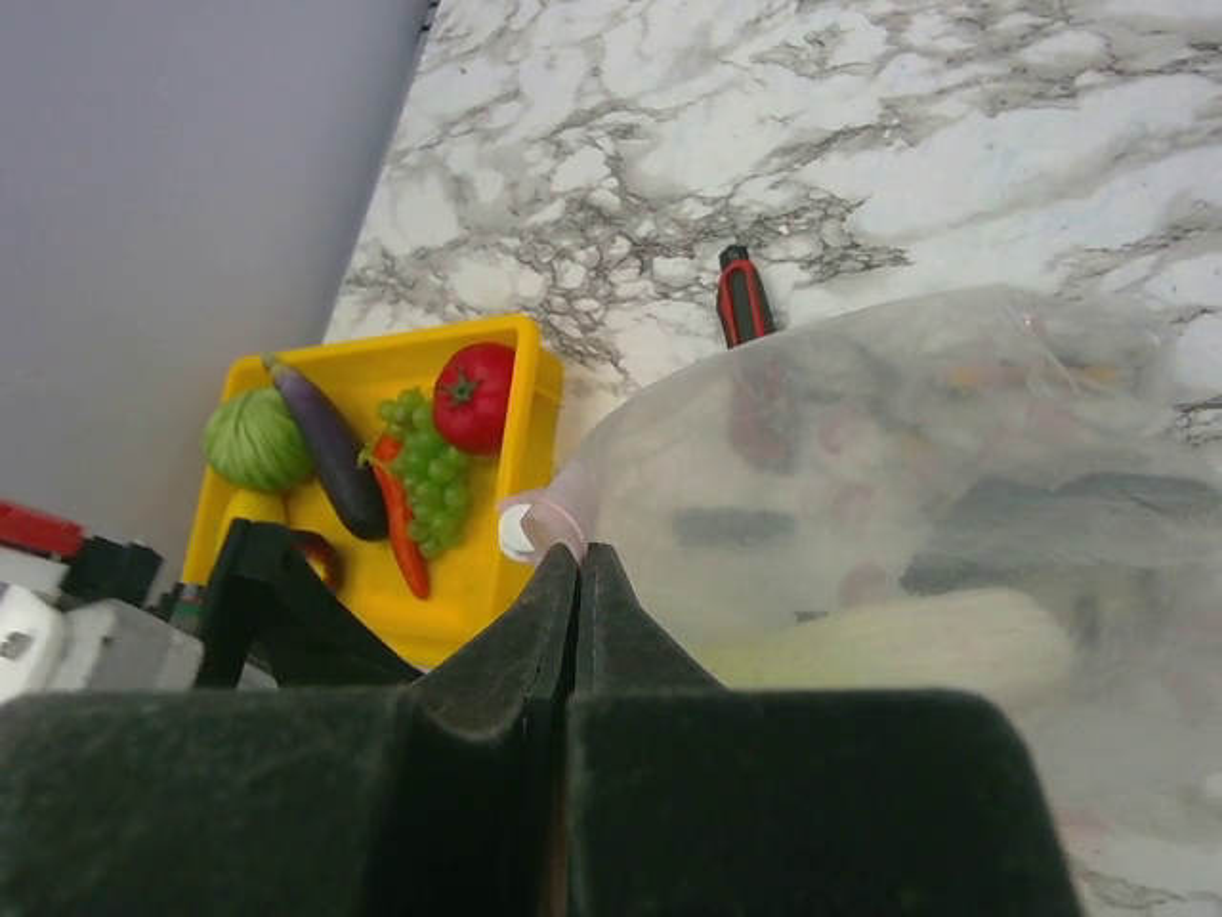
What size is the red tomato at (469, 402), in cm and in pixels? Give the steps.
Physical size ≈ 7.7 cm
Edges: (463, 450), (478, 344)
Size in pixels = √((478 - 463)² + (450 - 344)²) = 107 px
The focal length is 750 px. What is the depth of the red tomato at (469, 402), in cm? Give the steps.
Distance from the camera = focal length × physical size / size in pixels = 750 × 7.7 / 107 = 54.0 cm
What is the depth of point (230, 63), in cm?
68.6
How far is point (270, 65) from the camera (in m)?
0.715
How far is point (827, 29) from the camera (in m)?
0.525
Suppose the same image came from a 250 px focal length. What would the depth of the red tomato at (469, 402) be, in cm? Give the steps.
Distance from the camera = focal length × physical size / size in pixels = 250 × 7.7 / 107 = 18.0 cm
